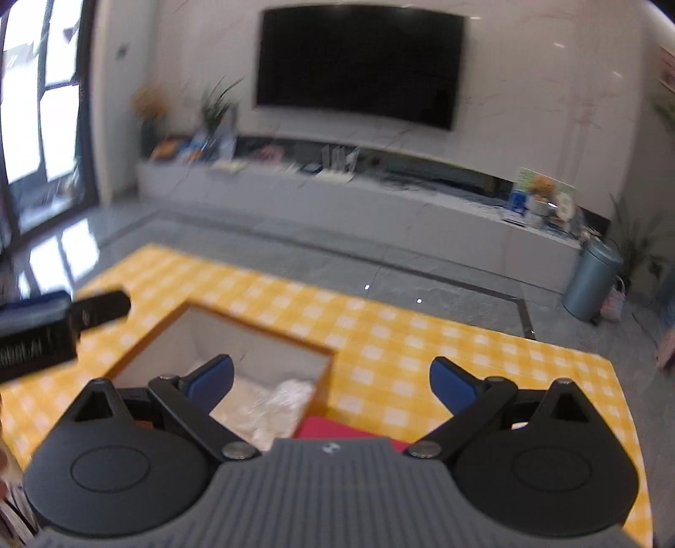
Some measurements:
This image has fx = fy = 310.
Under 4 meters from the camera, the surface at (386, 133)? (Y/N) Y
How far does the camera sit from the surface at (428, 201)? The depth is 1.51 meters.
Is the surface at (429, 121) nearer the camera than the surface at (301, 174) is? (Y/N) Y
